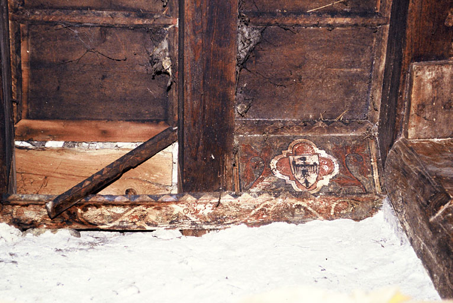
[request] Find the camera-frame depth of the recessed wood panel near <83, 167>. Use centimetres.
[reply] 148.9 centimetres
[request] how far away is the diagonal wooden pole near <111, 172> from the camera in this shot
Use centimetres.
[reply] 130.5 centimetres
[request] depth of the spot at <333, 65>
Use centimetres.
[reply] 143.3 centimetres
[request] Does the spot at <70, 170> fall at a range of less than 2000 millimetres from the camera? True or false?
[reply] True
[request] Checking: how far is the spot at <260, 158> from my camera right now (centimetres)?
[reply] 137.7 centimetres
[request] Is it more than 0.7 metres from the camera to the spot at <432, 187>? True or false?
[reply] True
